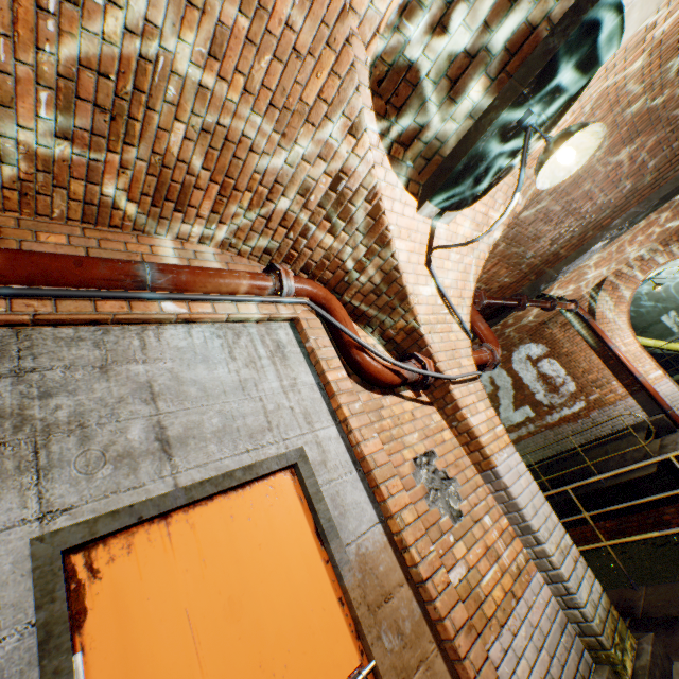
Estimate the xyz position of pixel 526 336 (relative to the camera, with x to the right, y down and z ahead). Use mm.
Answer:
(6326, -90, 11469)

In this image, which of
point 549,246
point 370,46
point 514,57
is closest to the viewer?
point 370,46

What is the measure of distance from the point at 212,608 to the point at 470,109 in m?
3.35

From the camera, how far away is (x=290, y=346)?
257 centimetres

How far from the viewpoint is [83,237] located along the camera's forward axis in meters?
2.22

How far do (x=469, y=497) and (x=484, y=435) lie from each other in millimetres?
562

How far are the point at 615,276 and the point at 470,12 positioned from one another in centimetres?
1038

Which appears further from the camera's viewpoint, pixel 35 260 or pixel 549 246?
pixel 549 246

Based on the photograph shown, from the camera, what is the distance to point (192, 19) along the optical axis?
1.66 m

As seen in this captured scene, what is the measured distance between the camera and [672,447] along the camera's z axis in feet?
25.0

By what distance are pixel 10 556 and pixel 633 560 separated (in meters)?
11.5

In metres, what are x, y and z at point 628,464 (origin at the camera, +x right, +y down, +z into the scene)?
(7.33, 3.16, 8.61)

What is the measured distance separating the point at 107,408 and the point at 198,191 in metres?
1.59

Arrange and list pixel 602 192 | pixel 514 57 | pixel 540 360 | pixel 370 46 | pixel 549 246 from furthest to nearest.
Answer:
pixel 540 360 > pixel 549 246 > pixel 602 192 > pixel 514 57 > pixel 370 46

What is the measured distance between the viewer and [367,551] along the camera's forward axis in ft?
6.46

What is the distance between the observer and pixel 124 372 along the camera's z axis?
179cm

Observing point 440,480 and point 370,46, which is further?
point 440,480

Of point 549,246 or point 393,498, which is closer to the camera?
point 393,498

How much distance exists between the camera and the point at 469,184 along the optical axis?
2.93m

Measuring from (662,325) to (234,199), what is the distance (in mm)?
21297

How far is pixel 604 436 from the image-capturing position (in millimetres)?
10016

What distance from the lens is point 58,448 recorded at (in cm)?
145

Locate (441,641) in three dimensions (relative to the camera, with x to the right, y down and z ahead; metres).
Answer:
(0.57, 1.69, 1.91)
